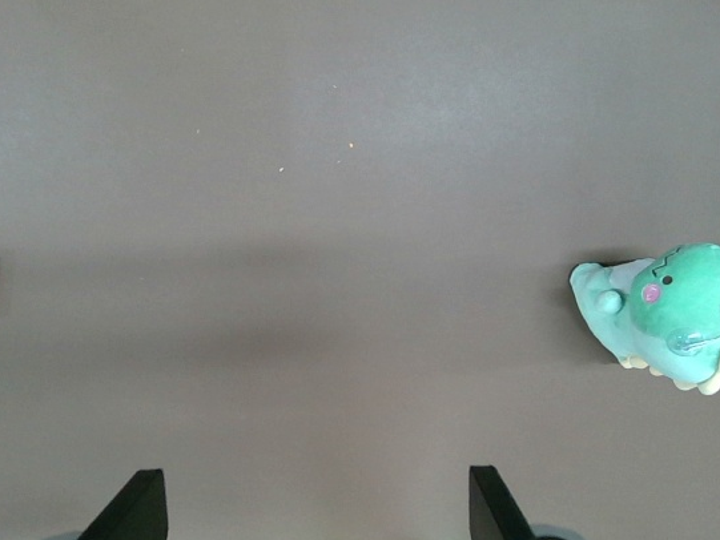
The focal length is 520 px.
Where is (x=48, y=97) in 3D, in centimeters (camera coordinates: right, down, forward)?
(-33.6, -18.6, 55.2)

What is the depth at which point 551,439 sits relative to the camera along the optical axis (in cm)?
63.7

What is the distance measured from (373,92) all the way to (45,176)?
37.4cm

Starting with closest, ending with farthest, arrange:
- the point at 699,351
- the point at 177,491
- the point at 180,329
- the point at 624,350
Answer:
the point at 699,351
the point at 624,350
the point at 180,329
the point at 177,491

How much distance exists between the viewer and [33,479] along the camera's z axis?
63.8 cm

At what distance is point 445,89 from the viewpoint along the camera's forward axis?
557 mm

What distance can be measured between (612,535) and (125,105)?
795 millimetres

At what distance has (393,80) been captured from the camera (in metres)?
0.555

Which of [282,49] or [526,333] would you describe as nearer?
[282,49]

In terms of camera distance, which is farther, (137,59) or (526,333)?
(526,333)

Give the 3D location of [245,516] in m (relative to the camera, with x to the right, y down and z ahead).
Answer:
(-0.149, 0.321, 0.652)

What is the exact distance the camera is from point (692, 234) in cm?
59.0

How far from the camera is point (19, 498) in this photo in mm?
643

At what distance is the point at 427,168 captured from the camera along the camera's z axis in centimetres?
57.3

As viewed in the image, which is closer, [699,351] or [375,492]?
[699,351]

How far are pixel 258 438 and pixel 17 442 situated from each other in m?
0.305

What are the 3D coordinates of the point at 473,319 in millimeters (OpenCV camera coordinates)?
(133, 59, 606)

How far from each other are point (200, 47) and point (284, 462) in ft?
1.613

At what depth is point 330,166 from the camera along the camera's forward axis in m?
0.571

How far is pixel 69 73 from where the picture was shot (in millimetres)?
548

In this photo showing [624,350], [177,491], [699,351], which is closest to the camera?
[699,351]

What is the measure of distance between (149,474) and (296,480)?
21.49 inches

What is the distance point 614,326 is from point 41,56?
66.1 centimetres
